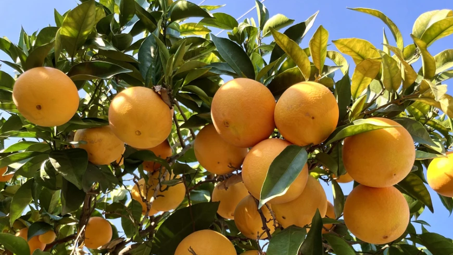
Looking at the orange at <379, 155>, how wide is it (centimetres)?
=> 7.7 cm.
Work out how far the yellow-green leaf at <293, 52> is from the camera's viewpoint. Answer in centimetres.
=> 77.1 cm.
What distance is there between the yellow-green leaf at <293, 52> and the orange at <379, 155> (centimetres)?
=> 16.2 cm.
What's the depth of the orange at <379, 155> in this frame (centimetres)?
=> 72.1 cm.
